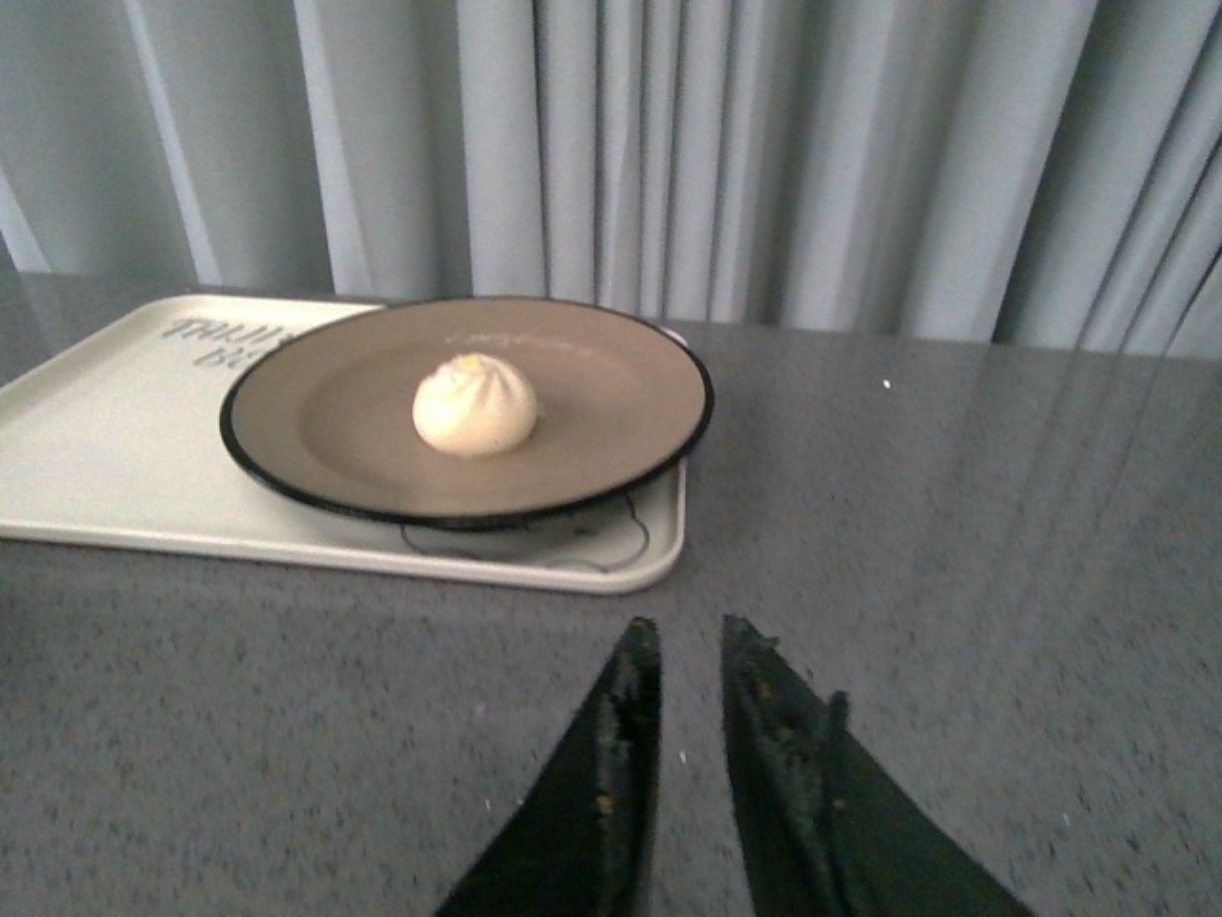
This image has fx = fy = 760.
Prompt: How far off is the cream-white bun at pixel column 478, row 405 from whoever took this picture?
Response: 35.1 centimeters.

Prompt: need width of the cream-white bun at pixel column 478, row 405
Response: 5.9 centimeters.

